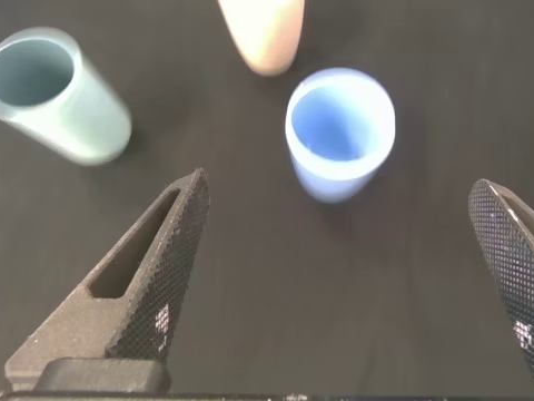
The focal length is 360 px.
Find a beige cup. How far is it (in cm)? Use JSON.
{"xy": [260, 31], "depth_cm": 31.5}
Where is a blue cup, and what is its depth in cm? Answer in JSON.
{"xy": [339, 131], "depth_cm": 32.9}
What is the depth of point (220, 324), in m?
0.317
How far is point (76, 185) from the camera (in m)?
0.348
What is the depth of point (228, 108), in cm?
37.4
